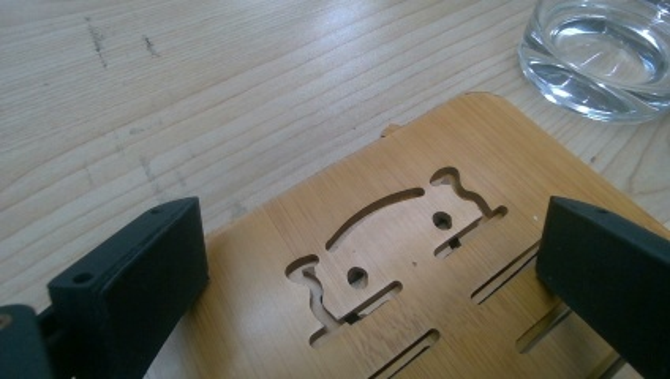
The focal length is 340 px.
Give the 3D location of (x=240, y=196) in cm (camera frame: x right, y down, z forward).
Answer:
(-3.3, 0.2, 11.9)

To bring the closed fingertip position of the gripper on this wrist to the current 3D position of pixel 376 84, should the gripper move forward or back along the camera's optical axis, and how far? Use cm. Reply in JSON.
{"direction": "forward", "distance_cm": 3.2}

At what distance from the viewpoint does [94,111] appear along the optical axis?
5.43 inches

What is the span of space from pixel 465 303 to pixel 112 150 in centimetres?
13.2

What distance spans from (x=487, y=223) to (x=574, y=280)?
0.04m

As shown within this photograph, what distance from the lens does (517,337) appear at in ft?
0.29

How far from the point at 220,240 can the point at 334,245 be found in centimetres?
3.4

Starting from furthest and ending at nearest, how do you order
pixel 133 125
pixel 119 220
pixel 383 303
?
pixel 133 125
pixel 119 220
pixel 383 303

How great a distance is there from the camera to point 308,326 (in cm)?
9.2

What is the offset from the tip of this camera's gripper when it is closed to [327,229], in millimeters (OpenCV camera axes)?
(-12, 5, -8)

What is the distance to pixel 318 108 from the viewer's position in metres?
0.14

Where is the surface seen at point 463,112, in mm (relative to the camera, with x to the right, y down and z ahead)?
(48, -29, 128)

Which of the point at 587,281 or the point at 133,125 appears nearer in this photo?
the point at 587,281

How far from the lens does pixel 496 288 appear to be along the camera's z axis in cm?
9.5

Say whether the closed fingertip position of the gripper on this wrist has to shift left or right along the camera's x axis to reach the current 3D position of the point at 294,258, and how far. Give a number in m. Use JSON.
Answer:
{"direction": "left", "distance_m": 0.022}

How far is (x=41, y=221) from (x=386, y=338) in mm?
117

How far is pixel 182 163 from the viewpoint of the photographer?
125 mm

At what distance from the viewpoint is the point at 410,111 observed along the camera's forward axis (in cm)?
13.8

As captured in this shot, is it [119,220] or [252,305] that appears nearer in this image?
[252,305]

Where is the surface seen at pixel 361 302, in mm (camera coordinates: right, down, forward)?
(7, 31, 94)

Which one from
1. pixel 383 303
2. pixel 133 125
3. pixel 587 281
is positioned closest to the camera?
pixel 587 281

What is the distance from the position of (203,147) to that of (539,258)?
0.12m

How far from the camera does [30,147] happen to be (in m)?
0.13

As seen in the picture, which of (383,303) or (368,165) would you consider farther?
(368,165)

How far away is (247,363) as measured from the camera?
0.284 ft

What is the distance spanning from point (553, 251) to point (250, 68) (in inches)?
5.20

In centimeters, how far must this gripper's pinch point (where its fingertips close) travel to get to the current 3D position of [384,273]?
2.3
